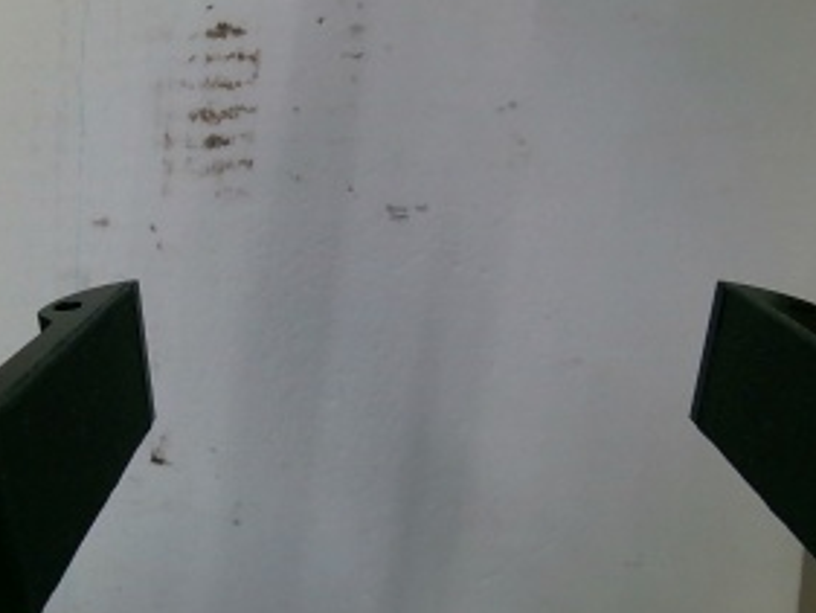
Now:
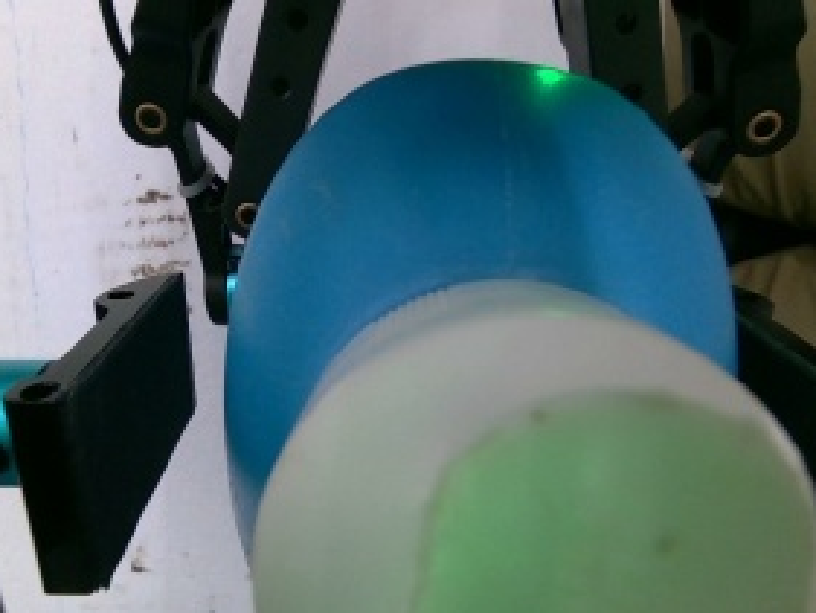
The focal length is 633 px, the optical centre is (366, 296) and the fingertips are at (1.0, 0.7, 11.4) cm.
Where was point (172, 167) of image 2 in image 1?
out of view
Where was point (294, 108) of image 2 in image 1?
out of view
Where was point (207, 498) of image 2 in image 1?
[245, 388]
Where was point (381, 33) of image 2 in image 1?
out of view
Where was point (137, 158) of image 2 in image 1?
out of view
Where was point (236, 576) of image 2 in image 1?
[268, 485]
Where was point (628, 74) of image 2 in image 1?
out of view
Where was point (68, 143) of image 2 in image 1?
out of view
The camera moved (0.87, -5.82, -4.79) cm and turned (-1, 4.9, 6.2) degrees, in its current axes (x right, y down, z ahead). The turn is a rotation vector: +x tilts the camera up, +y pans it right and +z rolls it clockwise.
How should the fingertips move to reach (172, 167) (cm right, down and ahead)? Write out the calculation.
Same point in image 1: out of view, so can't triangulate
Estimated depth ~ 29.7 cm
Right of the camera = (x - centre x) * depth / focal length = (172 - 366) * 29.7 / 633 = -9.1 cm
Down from the camera = (y - centre y) * depth / focal length = (167 - 296) * 29.7 / 633 = -6.1 cm
Offset = (right, down, depth) - fingertips = (-9.1, -6.1, 29.7) - (1.0, 0.7, 11.4) = (-10.1, -6.8, 18.3) cm
Would the fingertips close on that exact spot? no
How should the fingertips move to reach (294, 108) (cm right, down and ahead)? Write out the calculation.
Same point in image 1: out of view, so can't triangulate
Estimated depth ~ 12.4 cm
Right of the camera = (x - centre x) * depth / focal length = (294 - 366) * 12.4 / 633 = -1.4 cm
Down from the camera = (y - centre y) * depth / focal length = (108 - 296) * 12.4 / 633 = -3.7 cm
Offset = (right, down, depth) - fingertips = (-1.4, -3.7, 12.4) - (1.0, 0.7, 11.4) = (-2.4, -4.4, 1.0) cm
Would the fingertips close on that exact spot? no
